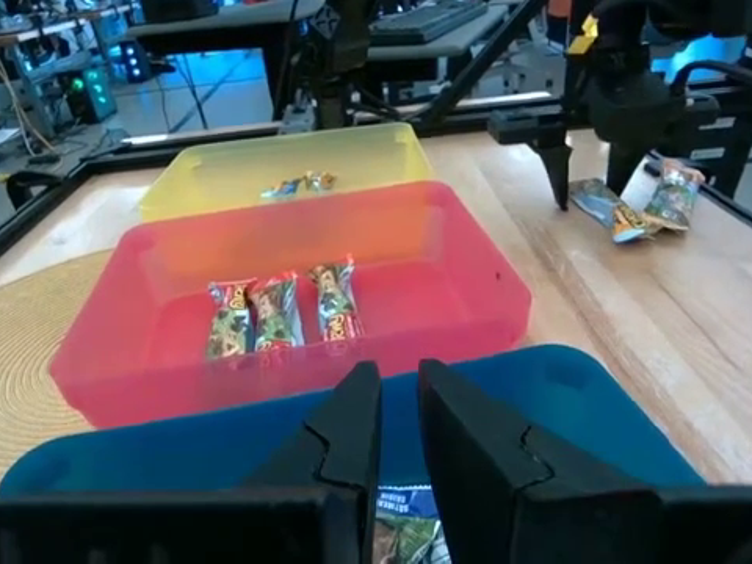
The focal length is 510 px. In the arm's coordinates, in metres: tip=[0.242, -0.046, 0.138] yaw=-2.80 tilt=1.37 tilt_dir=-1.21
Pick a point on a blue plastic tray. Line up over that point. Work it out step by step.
Blue plastic tray: at (577, 398)
Going straight down, the gripper lands: below the picture
Error right in the picture ≈ 0.085 m
Error up in the picture ≈ 0.084 m
Picture right, in the arm's axes = (cos(yaw), sin(yaw)) = (cos(-2.80), sin(-2.80)) = (-0.942, -0.335)
Picture up, in the arm's axes = (-sin(yaw), cos(yaw)) = (0.335, -0.942)
Move = error right · picture right + error up · picture up = 0.085 · (-0.942, -0.335) + 0.084 · (0.335, -0.942) = (-0.052, -0.108) m
Goal = tip + move = (0.242, -0.046) + (-0.052, -0.108) = (0.190, -0.154) m
Distance to move = √((-0.052)² + (-0.108)²) = 0.120 m
Lined up to begin with (within 0.02 m)? 0.120 ≥ 0.02, so no
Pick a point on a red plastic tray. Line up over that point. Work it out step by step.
Red plastic tray: at (469, 274)
Going straight down, the gripper lands: below the picture
Error right in the picture ≈ 0.068 m
Error up in the picture ≈ 0.235 m
Picture right, in the arm's axes = (cos(yaw), sin(yaw)) = (cos(-2.80), sin(-2.80)) = (-0.942, -0.335)
Picture up, in the arm's axes = (-sin(yaw), cos(yaw)) = (0.335, -0.942)
Move = error right · picture right + error up · picture up = 0.068 · (-0.942, -0.335) + 0.235 · (0.335, -0.942) = (0.015, -0.244) m
Goal = tip + move = (0.242, -0.046) + (0.015, -0.244) = (0.257, -0.290) m
Distance to move = √(0.015² + (-0.244)²) = 0.244 m
Lined up to begin with (within 0.02 m)? 0.244 ≥ 0.02, so no
